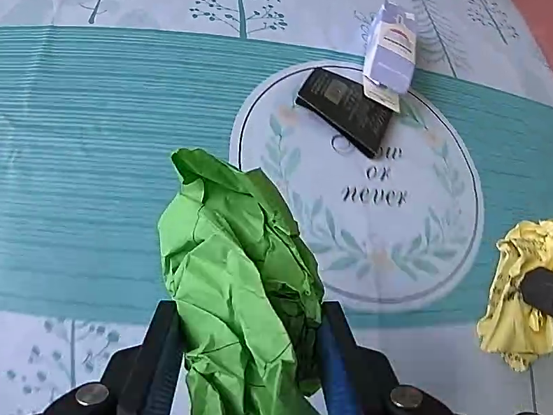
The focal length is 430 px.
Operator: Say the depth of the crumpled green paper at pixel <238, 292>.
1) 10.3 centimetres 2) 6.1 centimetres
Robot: 1)
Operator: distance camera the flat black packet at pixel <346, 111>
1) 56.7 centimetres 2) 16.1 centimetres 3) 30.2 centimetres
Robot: 3)
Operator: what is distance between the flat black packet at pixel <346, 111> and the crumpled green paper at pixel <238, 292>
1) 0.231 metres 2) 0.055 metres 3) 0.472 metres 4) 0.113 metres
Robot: 1)
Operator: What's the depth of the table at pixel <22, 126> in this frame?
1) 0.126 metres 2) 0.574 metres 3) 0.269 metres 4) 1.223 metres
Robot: 3)
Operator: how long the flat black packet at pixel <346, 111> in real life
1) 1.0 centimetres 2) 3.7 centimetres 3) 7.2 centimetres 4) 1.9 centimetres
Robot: 3)
